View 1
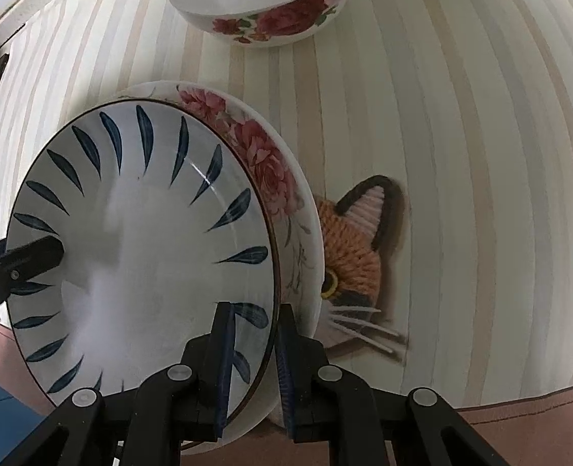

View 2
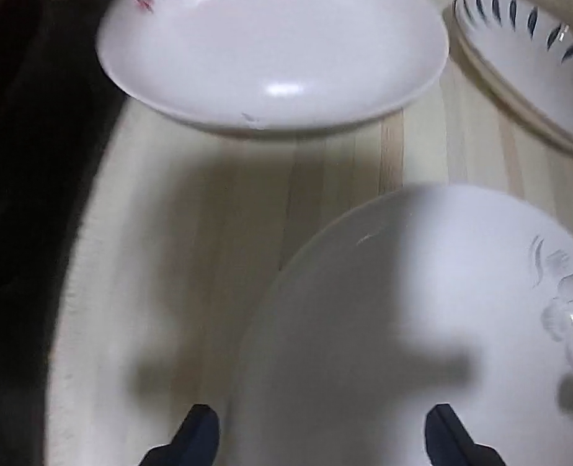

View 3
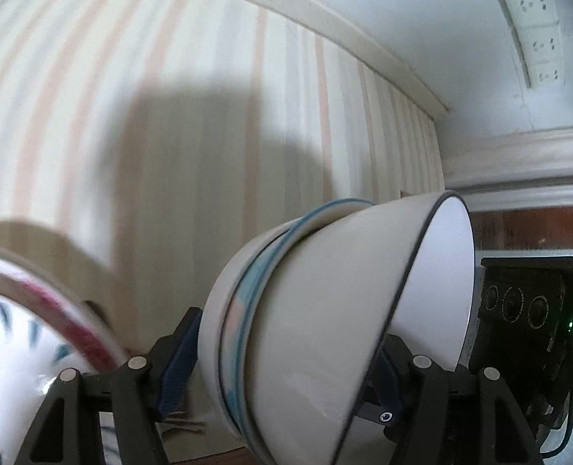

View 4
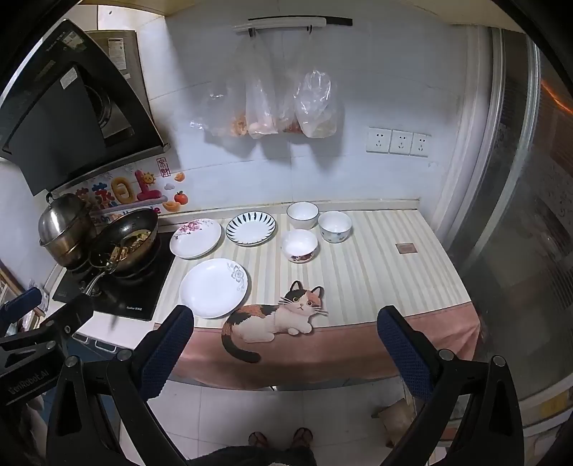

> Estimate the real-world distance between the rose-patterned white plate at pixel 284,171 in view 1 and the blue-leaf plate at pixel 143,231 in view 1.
approx. 80 mm
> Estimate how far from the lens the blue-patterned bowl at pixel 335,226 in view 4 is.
approx. 747 mm
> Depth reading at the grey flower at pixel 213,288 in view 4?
approx. 637 mm
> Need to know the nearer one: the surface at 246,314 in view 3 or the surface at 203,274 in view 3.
the surface at 246,314 in view 3
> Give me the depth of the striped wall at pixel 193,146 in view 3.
approx. 185 mm
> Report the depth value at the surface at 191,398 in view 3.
approx. 168 mm
